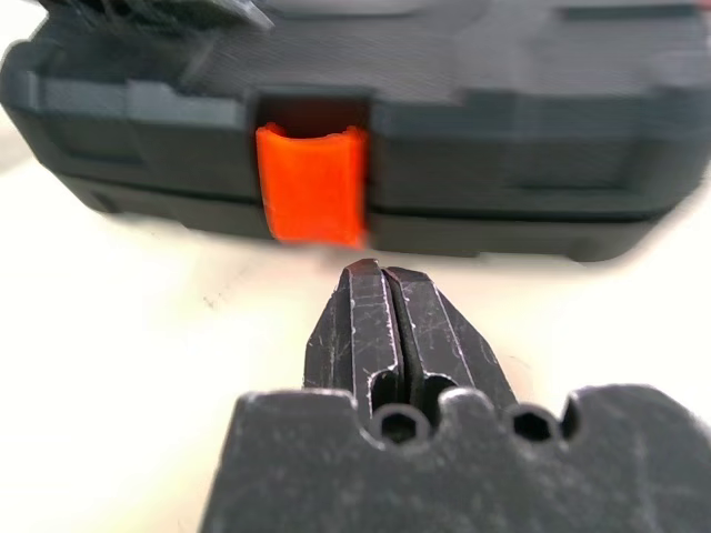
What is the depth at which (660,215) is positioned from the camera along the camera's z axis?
12.3cm

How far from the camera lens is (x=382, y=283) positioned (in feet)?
0.26

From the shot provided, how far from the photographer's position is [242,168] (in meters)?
0.12

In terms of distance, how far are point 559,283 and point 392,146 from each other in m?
0.08

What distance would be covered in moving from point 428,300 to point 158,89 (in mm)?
99

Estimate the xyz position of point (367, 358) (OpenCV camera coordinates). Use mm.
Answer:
(2, 14, 64)

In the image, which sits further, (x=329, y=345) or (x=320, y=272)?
(x=320, y=272)

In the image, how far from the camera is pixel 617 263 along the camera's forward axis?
147mm

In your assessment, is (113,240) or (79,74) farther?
(113,240)

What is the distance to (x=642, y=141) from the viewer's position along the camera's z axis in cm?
10.3

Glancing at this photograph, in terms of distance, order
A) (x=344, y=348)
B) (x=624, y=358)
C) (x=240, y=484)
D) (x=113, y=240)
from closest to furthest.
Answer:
(x=240, y=484)
(x=344, y=348)
(x=624, y=358)
(x=113, y=240)

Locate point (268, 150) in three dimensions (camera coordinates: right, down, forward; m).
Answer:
(-0.022, -0.029, 0.112)

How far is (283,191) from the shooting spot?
118 mm

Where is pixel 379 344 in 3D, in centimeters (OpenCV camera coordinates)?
(0.4, 1.2, 6.6)

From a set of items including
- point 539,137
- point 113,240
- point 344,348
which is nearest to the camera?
point 344,348

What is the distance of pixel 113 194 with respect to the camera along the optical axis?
0.513 feet

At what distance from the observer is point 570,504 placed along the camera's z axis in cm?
4.0

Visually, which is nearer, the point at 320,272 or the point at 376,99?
the point at 376,99

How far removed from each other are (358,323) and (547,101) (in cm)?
7.3

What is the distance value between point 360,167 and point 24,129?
4.44 inches

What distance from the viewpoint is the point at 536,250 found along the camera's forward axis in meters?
0.14

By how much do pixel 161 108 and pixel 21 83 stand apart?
0.05 m

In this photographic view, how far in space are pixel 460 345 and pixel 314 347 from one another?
0.02 metres
